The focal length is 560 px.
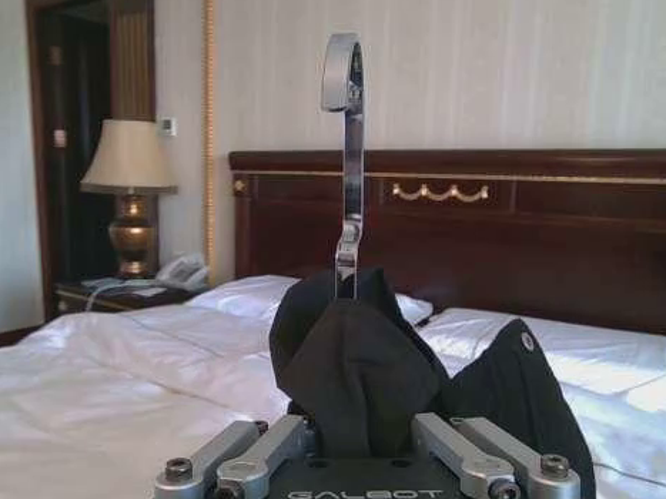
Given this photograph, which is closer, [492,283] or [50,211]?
[492,283]

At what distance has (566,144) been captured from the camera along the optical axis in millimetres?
1803

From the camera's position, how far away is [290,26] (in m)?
2.345

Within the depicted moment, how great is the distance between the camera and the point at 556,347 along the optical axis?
144.3 cm

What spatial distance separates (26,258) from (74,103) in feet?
3.428

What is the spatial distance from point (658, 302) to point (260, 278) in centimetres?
139.2

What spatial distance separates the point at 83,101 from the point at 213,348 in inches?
110.16

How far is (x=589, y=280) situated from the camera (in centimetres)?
174.2

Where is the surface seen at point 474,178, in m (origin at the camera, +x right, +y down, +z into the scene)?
(0.472, -0.235, 1.906)

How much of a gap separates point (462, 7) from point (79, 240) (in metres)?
2.812

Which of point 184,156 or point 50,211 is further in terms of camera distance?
point 50,211

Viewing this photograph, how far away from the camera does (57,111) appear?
11.506ft

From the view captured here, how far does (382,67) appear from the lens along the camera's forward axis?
2.130 m

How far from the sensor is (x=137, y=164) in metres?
2.506

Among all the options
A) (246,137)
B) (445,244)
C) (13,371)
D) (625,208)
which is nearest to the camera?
(13,371)

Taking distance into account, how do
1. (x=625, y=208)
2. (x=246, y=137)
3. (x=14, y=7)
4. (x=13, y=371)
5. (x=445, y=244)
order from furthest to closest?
(x=14, y=7) > (x=246, y=137) > (x=445, y=244) > (x=625, y=208) > (x=13, y=371)

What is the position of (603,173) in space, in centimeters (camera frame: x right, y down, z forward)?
(79.9, -22.4, 168.4)

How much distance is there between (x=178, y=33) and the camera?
8.887 ft

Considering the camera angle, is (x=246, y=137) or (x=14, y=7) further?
(x=14, y=7)

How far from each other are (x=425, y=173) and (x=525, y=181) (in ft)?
1.131

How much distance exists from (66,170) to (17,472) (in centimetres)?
304.9

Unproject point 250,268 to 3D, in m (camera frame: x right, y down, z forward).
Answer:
(-0.370, 0.088, 2.507)

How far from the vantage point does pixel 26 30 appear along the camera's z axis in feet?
11.237
